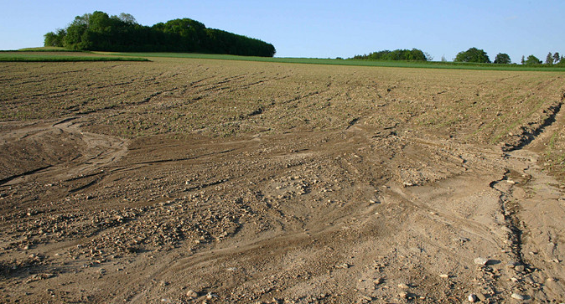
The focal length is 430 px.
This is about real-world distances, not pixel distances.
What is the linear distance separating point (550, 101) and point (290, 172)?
16210 millimetres

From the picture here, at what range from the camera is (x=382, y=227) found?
5.86 m

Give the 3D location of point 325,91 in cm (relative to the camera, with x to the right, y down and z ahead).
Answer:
(207, -289, 2076)

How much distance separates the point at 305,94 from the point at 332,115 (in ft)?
17.3

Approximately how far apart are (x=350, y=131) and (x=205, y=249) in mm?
7980

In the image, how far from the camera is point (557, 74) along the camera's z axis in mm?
41779

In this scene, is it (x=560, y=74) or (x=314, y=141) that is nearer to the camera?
(x=314, y=141)

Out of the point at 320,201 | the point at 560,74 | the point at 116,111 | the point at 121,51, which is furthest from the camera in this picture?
the point at 121,51

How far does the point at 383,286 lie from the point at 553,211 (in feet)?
12.1

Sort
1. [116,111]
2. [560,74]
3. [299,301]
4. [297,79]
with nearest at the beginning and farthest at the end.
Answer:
[299,301]
[116,111]
[297,79]
[560,74]

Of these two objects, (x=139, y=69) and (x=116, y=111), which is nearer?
(x=116, y=111)

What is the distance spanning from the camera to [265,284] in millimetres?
4339

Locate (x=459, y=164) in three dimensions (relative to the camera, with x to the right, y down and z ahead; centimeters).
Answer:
(370, 26, 905)

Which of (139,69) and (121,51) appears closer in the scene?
(139,69)

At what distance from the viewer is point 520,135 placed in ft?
38.5

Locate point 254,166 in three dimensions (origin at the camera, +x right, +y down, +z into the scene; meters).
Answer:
(-0.55, 0.28, 8.51)

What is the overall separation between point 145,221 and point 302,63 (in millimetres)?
48168

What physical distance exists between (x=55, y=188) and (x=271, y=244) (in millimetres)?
3895

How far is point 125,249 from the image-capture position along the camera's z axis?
488cm

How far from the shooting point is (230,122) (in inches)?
508

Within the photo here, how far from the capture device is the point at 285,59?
61.6m

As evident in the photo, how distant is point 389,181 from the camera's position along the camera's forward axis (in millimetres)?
7904

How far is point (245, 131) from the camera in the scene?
39.0 ft
